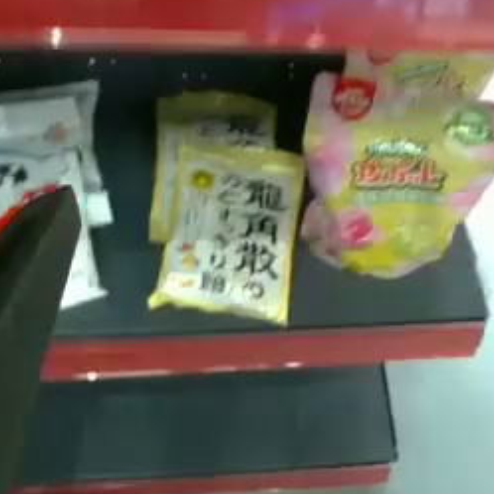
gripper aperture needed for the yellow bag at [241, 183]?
0.116 metres
